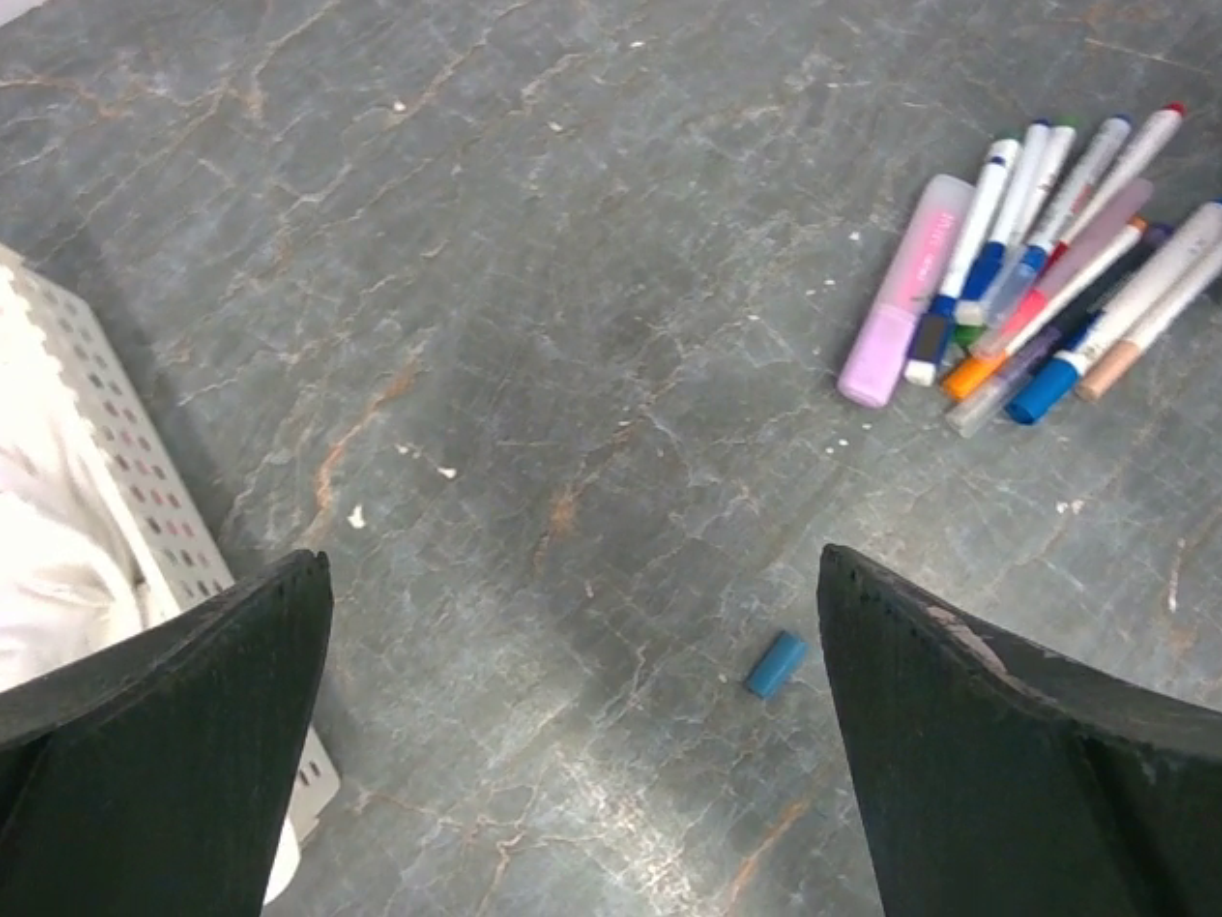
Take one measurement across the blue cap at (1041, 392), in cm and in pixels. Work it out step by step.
Real span ≈ 3.4 cm
Edge pixels: (1016, 420), (1069, 364)
Apparent span = sqrt((1069 - 1016)^2 + (420 - 364)^2) = 77 px
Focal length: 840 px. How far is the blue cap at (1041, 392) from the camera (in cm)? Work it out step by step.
Distance from the camera = focal length * real span / apparent span = 840 * 3.4 / 77 = 37.1 cm
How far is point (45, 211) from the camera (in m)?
0.414
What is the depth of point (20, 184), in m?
0.416
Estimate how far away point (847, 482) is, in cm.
38.7
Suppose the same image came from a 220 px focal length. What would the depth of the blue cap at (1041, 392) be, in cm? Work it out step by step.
Distance from the camera = focal length * real span / apparent span = 220 * 3.4 / 77 = 9.7 cm
